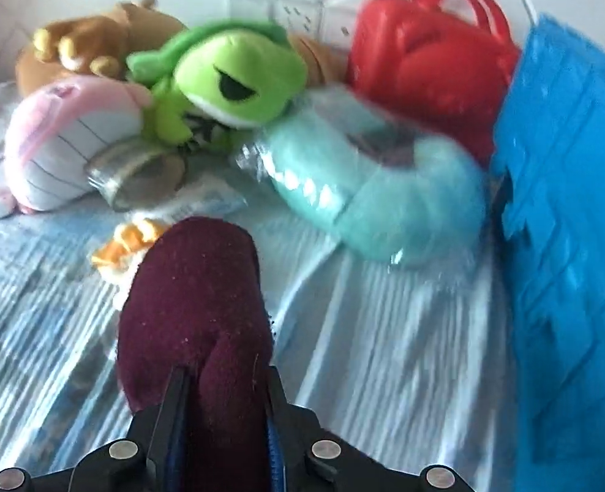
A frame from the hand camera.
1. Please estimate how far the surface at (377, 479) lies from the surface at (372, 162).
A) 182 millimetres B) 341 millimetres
B
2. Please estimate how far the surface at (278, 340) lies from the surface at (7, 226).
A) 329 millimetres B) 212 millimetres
A
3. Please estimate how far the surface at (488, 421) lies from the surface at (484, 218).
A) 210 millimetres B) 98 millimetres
A
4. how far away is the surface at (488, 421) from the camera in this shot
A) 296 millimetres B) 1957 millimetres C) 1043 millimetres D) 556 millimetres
A
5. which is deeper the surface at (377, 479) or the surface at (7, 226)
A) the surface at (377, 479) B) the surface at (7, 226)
B
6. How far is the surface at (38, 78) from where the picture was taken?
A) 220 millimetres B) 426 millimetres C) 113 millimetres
B
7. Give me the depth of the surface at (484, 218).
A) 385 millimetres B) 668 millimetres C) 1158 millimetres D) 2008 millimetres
A
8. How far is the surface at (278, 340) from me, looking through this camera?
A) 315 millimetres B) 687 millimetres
A
